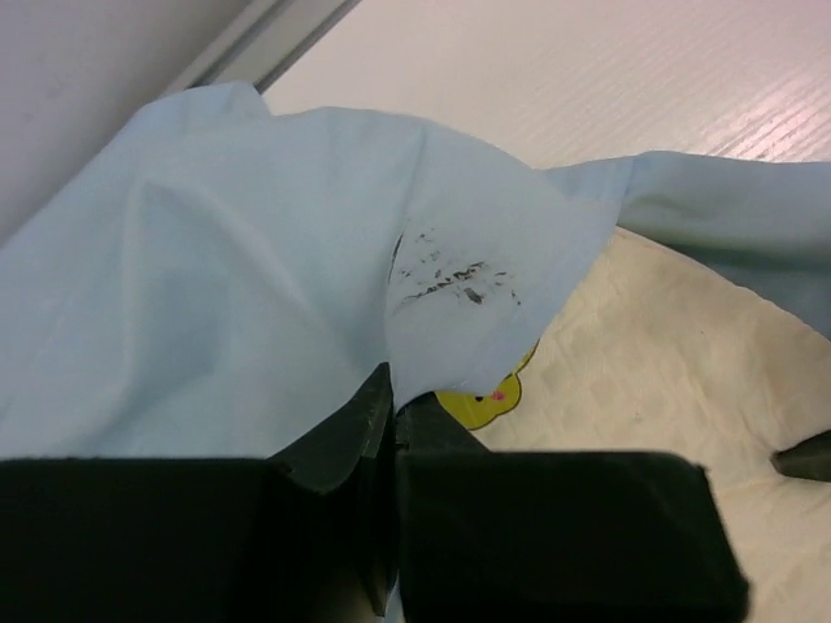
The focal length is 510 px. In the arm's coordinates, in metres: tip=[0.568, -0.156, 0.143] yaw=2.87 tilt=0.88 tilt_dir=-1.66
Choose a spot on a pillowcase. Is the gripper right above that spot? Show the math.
Pillowcase: at (234, 260)
Going straight down, the gripper lands at: (439, 353)
Error right in the picture ≈ -0.100 m
Error up in the picture ≈ 0.043 m
Picture right, in the arm's axes = (cos(yaw), sin(yaw)) = (cos(2.87), sin(2.87)) = (-0.963, 0.268)
Picture up, in the arm's axes = (-sin(yaw), cos(yaw)) = (-0.268, -0.963)
Move = error right × picture right + error up × picture up = -0.100 × (-0.963, 0.268) + 0.043 × (-0.268, -0.963) = (0.085, -0.068) m
New position = tip + move = (0.568, -0.156) + (0.085, -0.068) = (0.653, -0.224) m
Length of the move = √(0.085² + (-0.068)²) = 0.109 m
Lined up (within 0.02 m)? 0.109 ≥ 0.02, so no
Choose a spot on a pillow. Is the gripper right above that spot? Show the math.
Pillow: at (675, 351)
Going straight down, the gripper lands at: (439, 353)
Error right in the picture ≈ 0.092 m
Error up in the picture ≈ 0.002 m
Picture right, in the arm's axes = (cos(yaw), sin(yaw)) = (cos(2.87), sin(2.87)) = (-0.963, 0.268)
Picture up, in the arm's axes = (-sin(yaw), cos(yaw)) = (-0.268, -0.963)
Move = error right × picture right + error up × picture up = 0.092 × (-0.963, 0.268) + 0.002 × (-0.268, -0.963) = (-0.089, 0.023) m
New position = tip + move = (0.568, -0.156) + (-0.089, 0.023) = (0.479, -0.133) m
Length of the move = √((-0.089)² + 0.023²) = 0.092 m
Lined up (within 0.02 m)? 0.092 ≥ 0.02, so no
